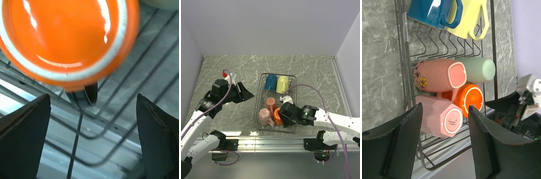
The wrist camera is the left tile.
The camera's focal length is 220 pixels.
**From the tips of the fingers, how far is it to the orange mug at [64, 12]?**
2.5 in

